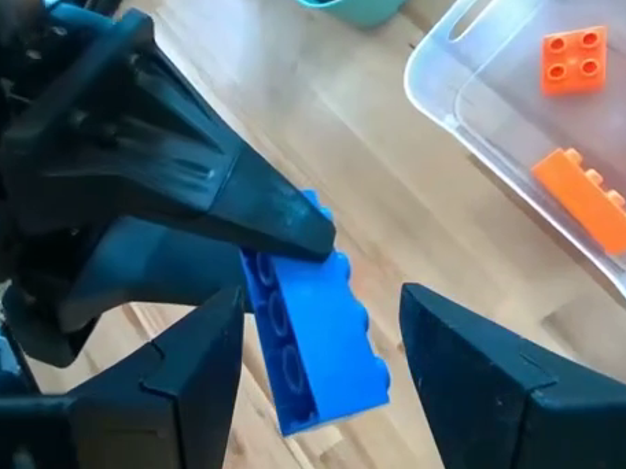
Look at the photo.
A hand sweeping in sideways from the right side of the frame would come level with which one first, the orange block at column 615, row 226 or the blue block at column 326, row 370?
the orange block

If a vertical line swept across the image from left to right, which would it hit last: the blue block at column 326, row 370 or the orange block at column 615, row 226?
the orange block

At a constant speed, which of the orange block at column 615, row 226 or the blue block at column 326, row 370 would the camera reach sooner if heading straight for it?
the blue block

